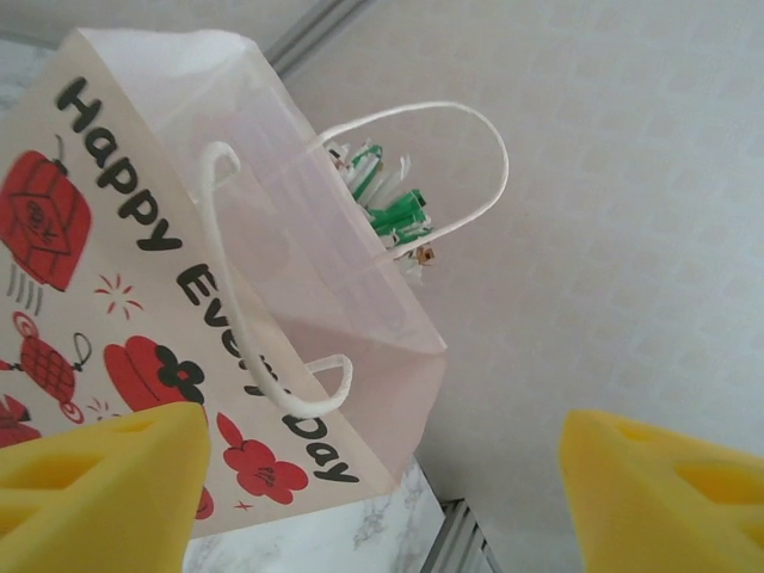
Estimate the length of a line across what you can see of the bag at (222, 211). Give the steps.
Real size ≈ 25.3 cm
Edges: (222, 32), (222, 530)
Apparent size = 530 - 32 = 498 px
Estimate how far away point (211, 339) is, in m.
0.186
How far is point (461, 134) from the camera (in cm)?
61.6
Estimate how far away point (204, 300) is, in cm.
17.8
